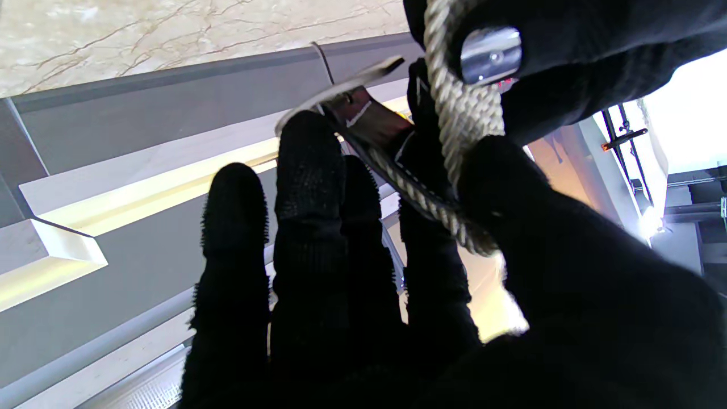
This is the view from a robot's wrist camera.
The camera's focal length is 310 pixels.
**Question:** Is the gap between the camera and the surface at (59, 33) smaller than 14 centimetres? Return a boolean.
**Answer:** False

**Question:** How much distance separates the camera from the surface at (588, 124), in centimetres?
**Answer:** Around 95.5 centimetres

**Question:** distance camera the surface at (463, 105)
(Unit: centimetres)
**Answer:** Around 8.7 centimetres

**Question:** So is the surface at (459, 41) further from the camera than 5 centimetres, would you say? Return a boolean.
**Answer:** True

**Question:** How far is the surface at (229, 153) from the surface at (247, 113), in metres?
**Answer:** Around 0.062 metres

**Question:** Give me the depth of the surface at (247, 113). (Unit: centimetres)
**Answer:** Around 40.1 centimetres

